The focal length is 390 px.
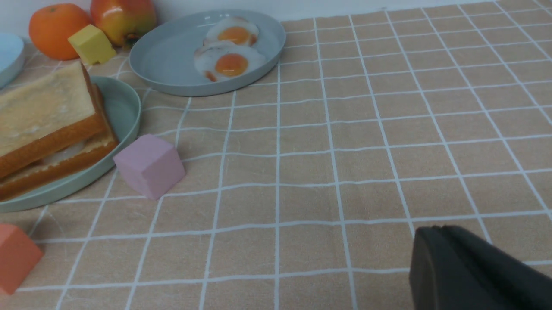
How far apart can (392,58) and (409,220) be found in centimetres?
22.9

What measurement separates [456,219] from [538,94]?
0.185 meters

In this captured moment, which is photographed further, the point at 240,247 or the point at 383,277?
the point at 240,247

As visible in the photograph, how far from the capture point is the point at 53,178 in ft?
1.118

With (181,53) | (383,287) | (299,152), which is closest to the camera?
(383,287)

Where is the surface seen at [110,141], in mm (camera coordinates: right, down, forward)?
(-154, -19, 348)

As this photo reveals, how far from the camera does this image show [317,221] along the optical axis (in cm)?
28.7

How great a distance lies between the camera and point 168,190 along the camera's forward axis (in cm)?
32.4

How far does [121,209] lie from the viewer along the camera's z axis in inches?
12.35

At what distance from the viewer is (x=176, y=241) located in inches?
11.27

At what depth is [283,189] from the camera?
1.028 feet

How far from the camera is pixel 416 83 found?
40.2cm

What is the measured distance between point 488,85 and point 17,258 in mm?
426

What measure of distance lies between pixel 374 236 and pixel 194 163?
16.6 centimetres

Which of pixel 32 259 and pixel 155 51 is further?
pixel 155 51

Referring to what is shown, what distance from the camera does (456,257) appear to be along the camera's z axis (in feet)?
0.292

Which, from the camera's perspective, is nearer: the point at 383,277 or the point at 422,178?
the point at 383,277

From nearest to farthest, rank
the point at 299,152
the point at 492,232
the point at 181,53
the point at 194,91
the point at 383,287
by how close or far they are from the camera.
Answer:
1. the point at 383,287
2. the point at 492,232
3. the point at 299,152
4. the point at 194,91
5. the point at 181,53

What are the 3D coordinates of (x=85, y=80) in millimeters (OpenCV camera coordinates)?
(-186, -76, 368)

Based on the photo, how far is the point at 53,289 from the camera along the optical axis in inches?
10.51

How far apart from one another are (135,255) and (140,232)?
0.067 ft

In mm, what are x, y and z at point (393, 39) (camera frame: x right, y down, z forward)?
(132, -148, 474)

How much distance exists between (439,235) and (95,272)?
0.251 metres
